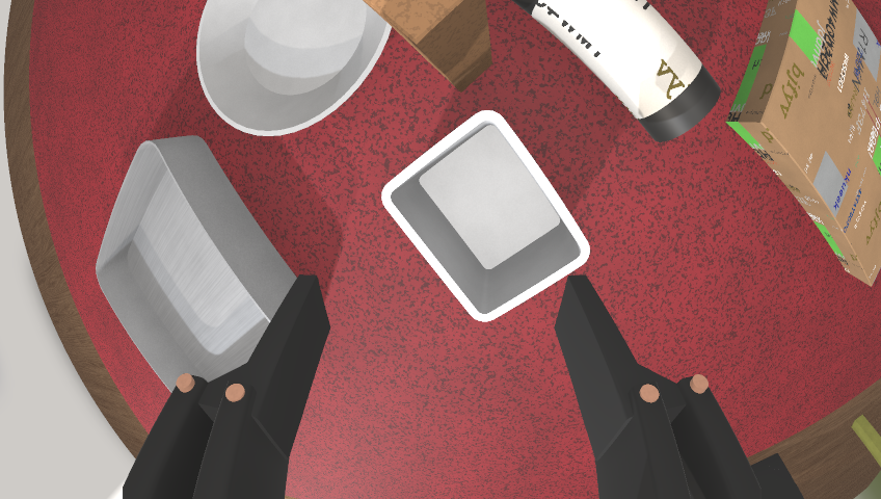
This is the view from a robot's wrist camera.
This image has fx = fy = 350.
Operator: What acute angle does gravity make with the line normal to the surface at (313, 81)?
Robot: 0°
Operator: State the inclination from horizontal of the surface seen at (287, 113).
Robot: 46°
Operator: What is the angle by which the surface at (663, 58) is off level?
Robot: 6°
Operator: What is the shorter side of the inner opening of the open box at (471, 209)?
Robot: 0.05 metres
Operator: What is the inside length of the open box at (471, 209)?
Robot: 0.06 metres
